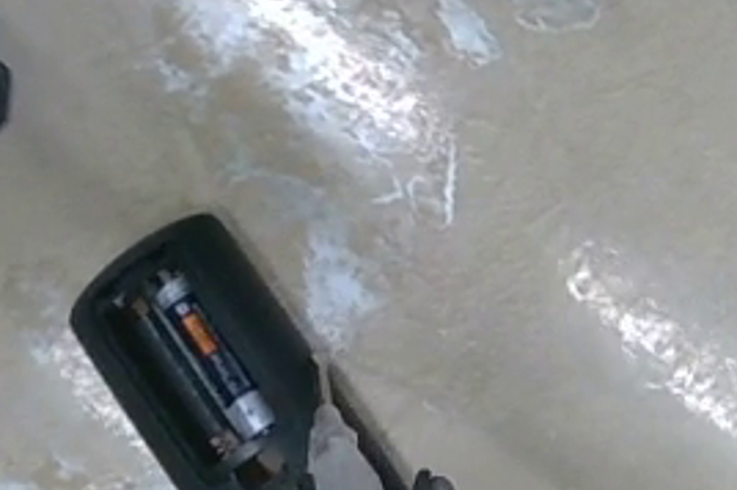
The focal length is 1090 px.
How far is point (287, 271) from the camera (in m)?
0.275
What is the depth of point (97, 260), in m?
0.283
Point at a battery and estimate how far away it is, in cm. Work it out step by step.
Pixel: (213, 364)
Edges: (156, 278), (261, 433)
Span in pixels = √((261 − 156)² + (433 − 278)²) = 187 px
Real span ≈ 4.5 cm
Depth = focal length × real span ÷ span in pixels = 1090 × 4.5 ÷ 187 = 26.2 cm
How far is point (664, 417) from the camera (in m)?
0.259
